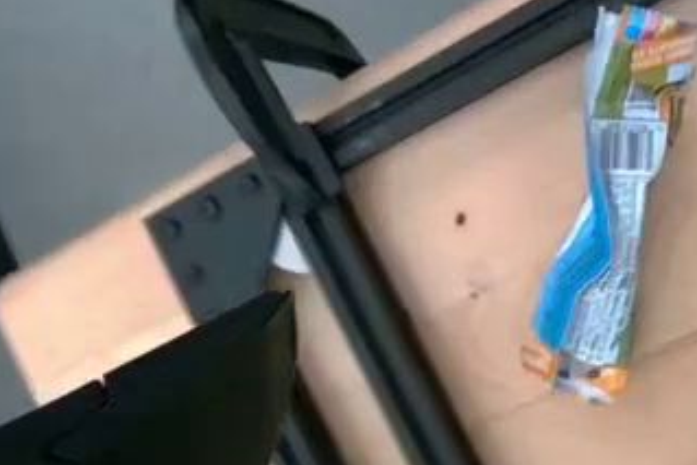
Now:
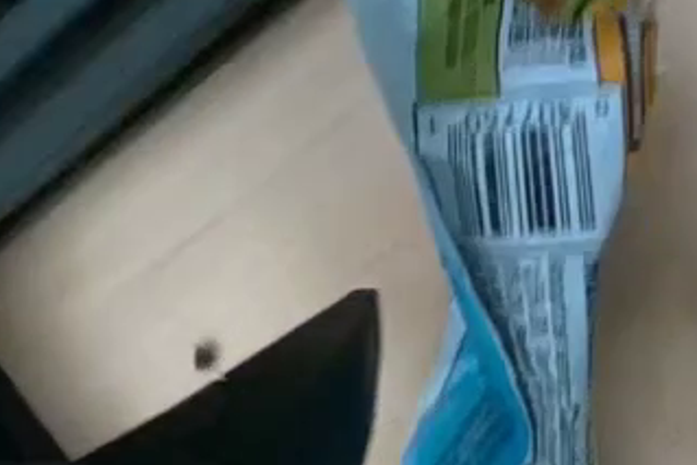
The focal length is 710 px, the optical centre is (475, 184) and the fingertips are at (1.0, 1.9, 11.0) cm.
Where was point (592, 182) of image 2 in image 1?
[652, 154]
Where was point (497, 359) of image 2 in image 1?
[605, 217]
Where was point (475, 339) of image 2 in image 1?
[596, 209]
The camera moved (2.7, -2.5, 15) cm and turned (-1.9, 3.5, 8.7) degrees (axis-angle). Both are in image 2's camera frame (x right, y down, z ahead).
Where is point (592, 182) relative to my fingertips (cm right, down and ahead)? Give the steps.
In image 1: (652, 154)
Lens distortion: small
With the camera's turn undone = (652, 154) rotated by (1.9, -3.5, -8.7) degrees = (599, 108)
Disparity in y = 108 - 182 = -74 px
Pixels from centre = 108 - 184 = -76 px
Depth = (focal length * move down - pixels from centre * move ahead) / disparity = (710 * (-2.5) - (-76) * 15) / (-74) = (-1775 - (-1140)) / (-74) = -635 / (-74) = 8.6 cm
Right of the camera = (x - centre x) * depth / focal length = (592 - 475) * 8.6 / 710 = 1.4 cm
Down from the camera = (y - centre y) * depth / focal length = (182 - 184) * 8.6 / 710 = 0.0 cm
Offset = (right, down, depth) - fingertips = (1.4, 0.0, 8.6) - (1.0, 1.9, 11.0) = (0.4, -1.9, -2.4) cm
Between the fingers? no
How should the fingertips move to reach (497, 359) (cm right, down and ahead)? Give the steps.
In image 1: (605, 217)
Lens distortion: small
With the camera's turn undone = (605, 217) rotated by (1.9, -3.5, -8.7) degrees = (562, 177)
Disparity in y = 177 - 359 = -182 px
Pixels from centre = 177 - 184 = -7 px
Depth = (focal length * move down - pixels from centre * move ahead) / disparity = (710 * (-2.5) - (-7) * 15) / (-182) = (-1775 - (-105)) / (-182) = -1670 / (-182) = 9.2 cm
Right of the camera = (x - centre x) * depth / focal length = (497 - 475) * 9.2 / 710 = 0.3 cm
Down from the camera = (y - centre y) * depth / focal length = (359 - 184) * 9.2 / 710 = 2.3 cm
Offset = (right, down, depth) - fingertips = (0.3, 2.3, 9.2) - (1.0, 1.9, 11.0) = (-0.7, 0.4, -1.8) cm
Between the fingers? yes
